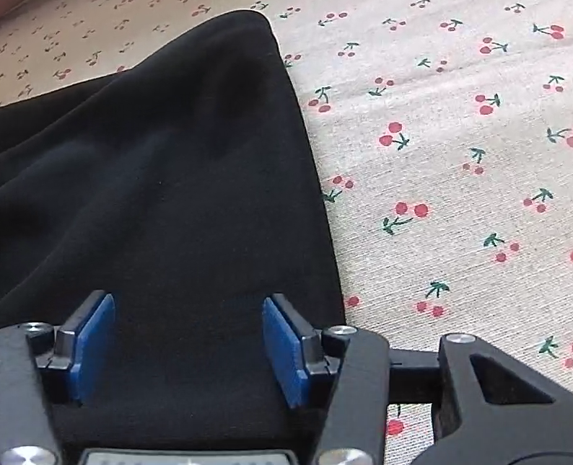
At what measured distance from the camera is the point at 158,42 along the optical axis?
0.360 meters

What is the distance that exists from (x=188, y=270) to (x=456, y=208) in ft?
0.355

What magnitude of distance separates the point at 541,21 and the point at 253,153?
170 mm

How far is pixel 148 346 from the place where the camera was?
7.57 inches

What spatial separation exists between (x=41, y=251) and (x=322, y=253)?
0.139m

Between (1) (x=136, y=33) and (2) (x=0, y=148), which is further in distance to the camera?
(1) (x=136, y=33)

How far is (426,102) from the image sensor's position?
0.779ft

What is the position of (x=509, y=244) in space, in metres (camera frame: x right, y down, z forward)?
(0.082, 0.006, 0.185)

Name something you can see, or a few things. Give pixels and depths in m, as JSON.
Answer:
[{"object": "black pants", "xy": [131, 179], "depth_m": 0.254}, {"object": "bed", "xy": [528, 48], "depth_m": 0.238}]

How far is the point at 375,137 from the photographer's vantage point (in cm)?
23.4

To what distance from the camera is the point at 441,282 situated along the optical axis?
18.6 centimetres

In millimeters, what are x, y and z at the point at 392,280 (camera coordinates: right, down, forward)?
(39, 17, 193)

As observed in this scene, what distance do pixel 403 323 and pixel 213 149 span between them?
0.123 meters

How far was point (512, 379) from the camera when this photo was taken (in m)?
0.084

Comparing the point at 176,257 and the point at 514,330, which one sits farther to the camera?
the point at 176,257

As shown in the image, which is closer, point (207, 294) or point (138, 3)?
point (207, 294)

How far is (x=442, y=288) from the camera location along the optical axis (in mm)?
184

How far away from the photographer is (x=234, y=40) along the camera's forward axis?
264 mm
